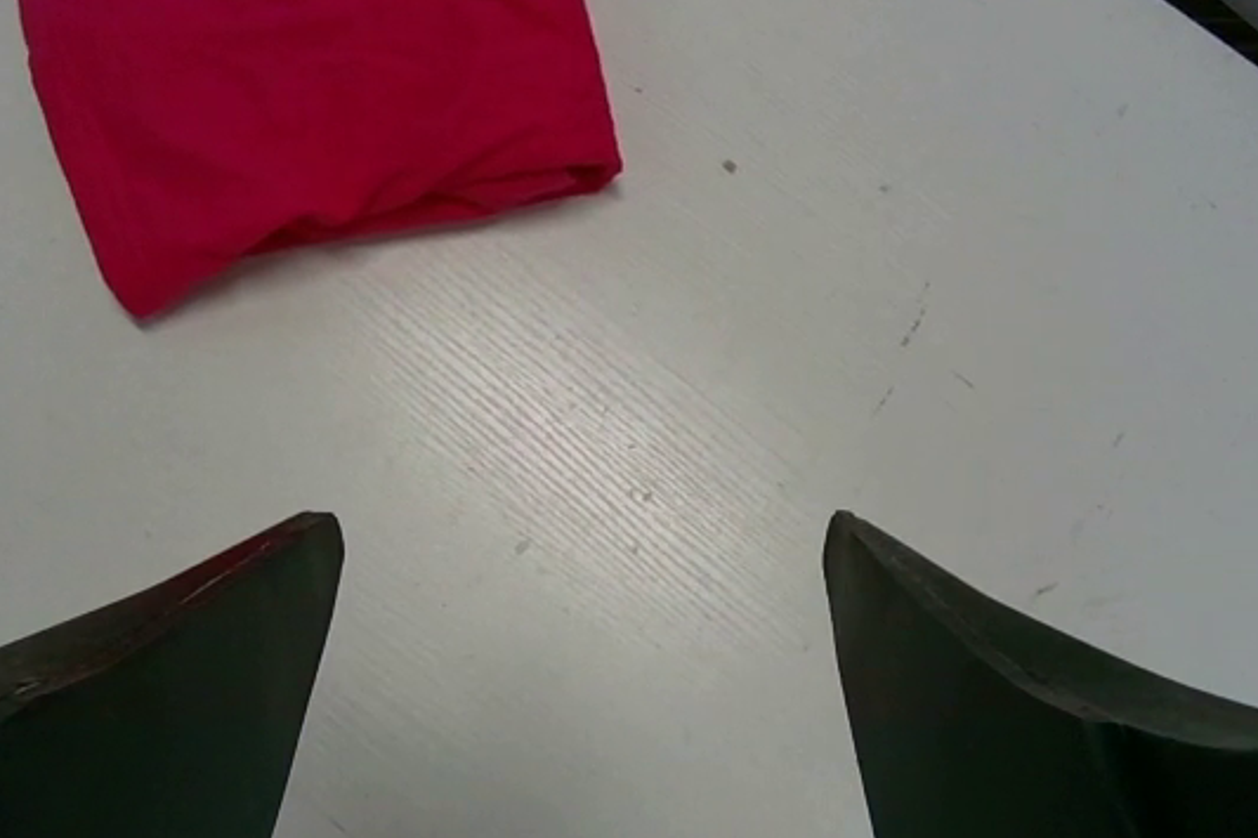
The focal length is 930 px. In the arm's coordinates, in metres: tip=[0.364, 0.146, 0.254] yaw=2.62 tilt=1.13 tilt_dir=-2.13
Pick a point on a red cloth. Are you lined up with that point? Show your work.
Red cloth: at (291, 50)
Where the gripper would land if it went straight down: (554, 612)
Gap right in the picture ~ -0.117 m
Gap up in the picture ~ 0.226 m
Picture right, in the arm's axes = (cos(yaw), sin(yaw)) = (cos(2.62), sin(2.62)) = (-0.867, 0.498)
Picture up, in the arm's axes = (-sin(yaw), cos(yaw)) = (-0.498, -0.867)
Move = gap right * picture right + gap up * picture up = -0.117 * (-0.867, 0.498) + 0.226 * (-0.498, -0.867) = (-0.011, -0.254) m
New position = tip + move = (0.364, 0.146) + (-0.011, -0.254) = (0.353, -0.108) m
Length of the move = sqrt((-0.011)**2 + (-0.254)**2) = 0.254 m
Lined up (within 0.02 m)? 0.254 >= 0.02, so no
